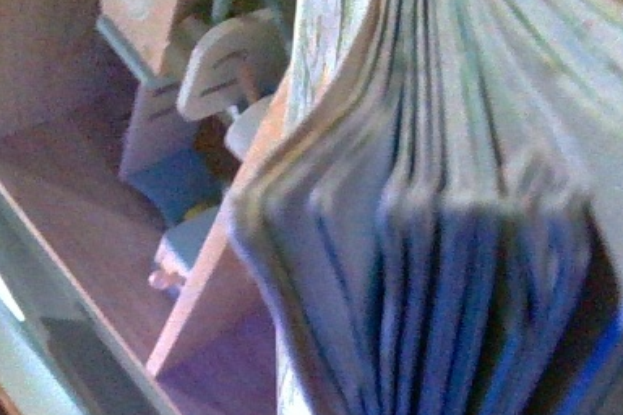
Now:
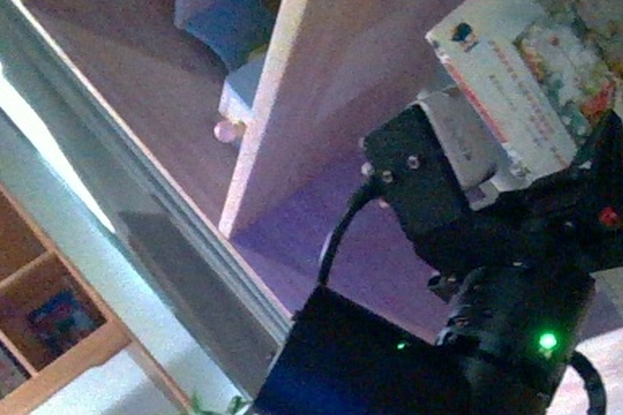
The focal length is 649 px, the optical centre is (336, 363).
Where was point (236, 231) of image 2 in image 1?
[163, 372]
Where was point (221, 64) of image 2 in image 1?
[161, 217]
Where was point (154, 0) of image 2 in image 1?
[101, 153]
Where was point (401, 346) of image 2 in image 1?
moved
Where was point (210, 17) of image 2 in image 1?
[154, 174]
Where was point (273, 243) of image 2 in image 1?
[198, 383]
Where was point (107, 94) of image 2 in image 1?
[47, 235]
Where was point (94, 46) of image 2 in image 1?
[39, 190]
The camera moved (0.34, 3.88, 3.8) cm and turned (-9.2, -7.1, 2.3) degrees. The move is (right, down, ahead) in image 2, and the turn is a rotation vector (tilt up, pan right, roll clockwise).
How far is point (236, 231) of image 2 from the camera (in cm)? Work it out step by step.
Same point in image 1: (163, 372)
Lens distortion: small
Corrected for the turn = (163, 372) rotated by (9.2, 7.1, -2.3) degrees = (244, 273)
Shift in y = 273 - 231 = 42 px
Pixels from centre = 273 - 363 = -90 px
Depth = (focal length * move down - pixels from centre * move ahead) / shift = (649 * 3.88 - (-90) * 3.8) / 42 = (2518.12 - (-342)) / 42 = 2860.12 / 42 = 68.1 cm
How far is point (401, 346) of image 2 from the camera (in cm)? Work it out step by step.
Same point in image 1: it moved, so can't triangulate
Depth by eye ~ 24.9 cm
